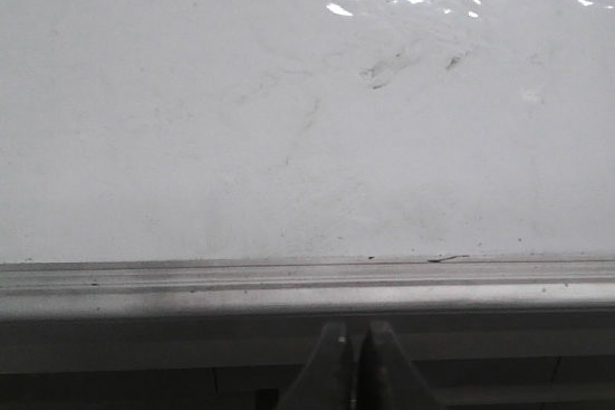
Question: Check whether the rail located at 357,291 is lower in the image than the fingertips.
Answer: No.

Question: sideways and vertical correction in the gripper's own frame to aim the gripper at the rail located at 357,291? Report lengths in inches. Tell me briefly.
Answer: Move 0.1 inches right and 0.8 inches down.

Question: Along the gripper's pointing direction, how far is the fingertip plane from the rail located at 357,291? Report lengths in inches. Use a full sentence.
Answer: Depth-wise, along the approach, the rail located at 357,291 lies in front of the fingers by 2.7 inches.

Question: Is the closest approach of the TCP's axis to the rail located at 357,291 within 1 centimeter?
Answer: No.

